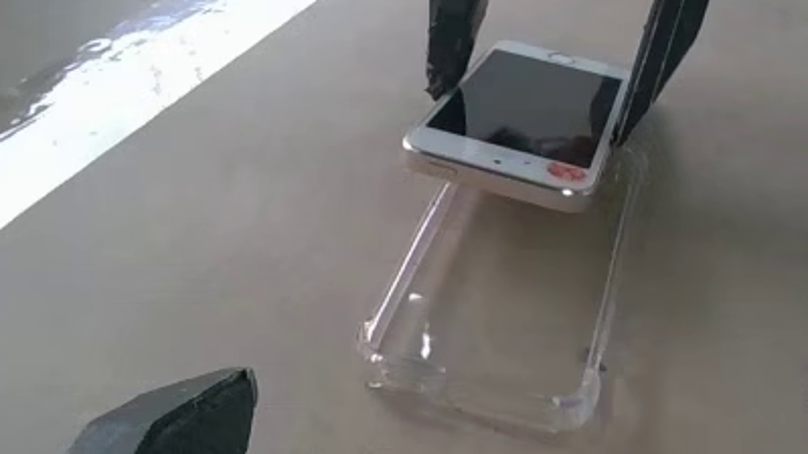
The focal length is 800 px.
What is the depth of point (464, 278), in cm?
22.2
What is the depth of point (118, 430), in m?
0.074
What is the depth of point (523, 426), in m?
0.187
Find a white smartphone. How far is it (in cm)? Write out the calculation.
Pixel: (523, 132)
Edge pixels: (442, 99), (610, 145)
Size in pixels = √((610 − 442)² + (145 − 99)²) = 174 px
True size ≈ 5.3 cm
Distance from the camera = focal length × true size ÷ size in pixels = 800 × 5.3 ÷ 174 = 24.4 cm
